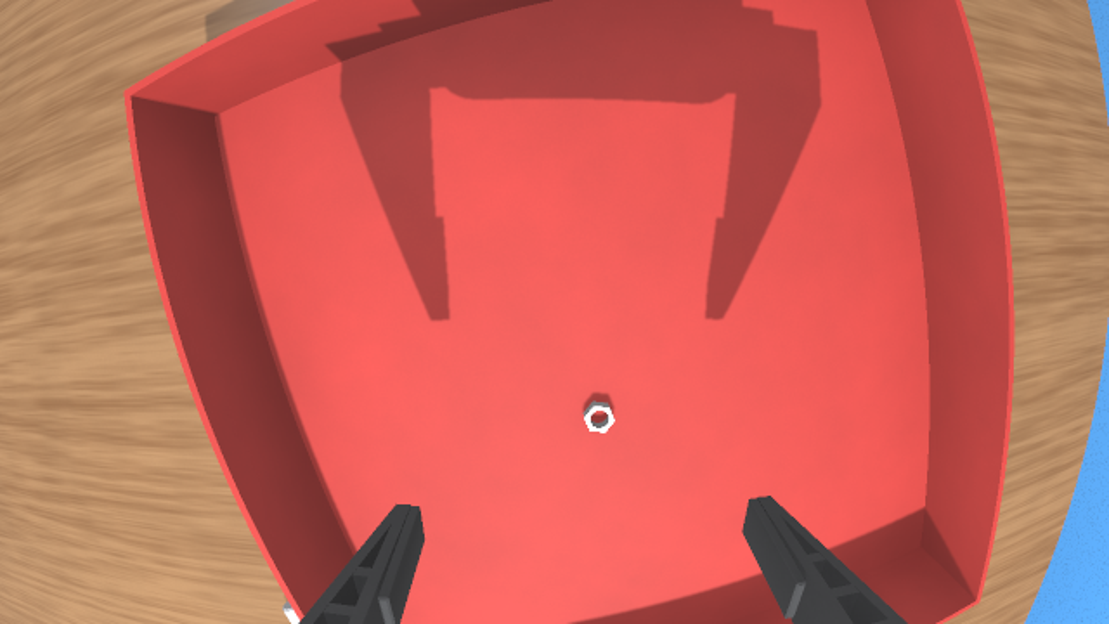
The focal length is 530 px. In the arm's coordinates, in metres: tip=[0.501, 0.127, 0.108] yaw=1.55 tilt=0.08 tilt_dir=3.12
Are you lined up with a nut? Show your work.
Nut: pixel (603, 423)
Going straight down, the gripper lands at: (574, 426)
Error right in the image ≈ 0.010 m
Error up in the image ≈ 0.001 m
Image right, in the arm's axes = (cos(yaw), sin(yaw)) = (cos(1.55), sin(1.55)) = (0.021, 1.000)
Image up, in the arm's axes = (-sin(yaw), cos(yaw)) = (-1.000, 0.021)
Move = error right · image right + error up · image up = 0.010 · (0.021, 1.000) + 0.001 · (-1.000, 0.021) = (-0.001, 0.010) m
Target = tip + move = (0.501, 0.127) + (-0.001, 0.010) = (0.500, 0.137) m
Length of the move = √((-0.001)² + 0.010²) = 0.010 m
Lined up (within 0.02 m)? 0.010 < 0.02, so yes
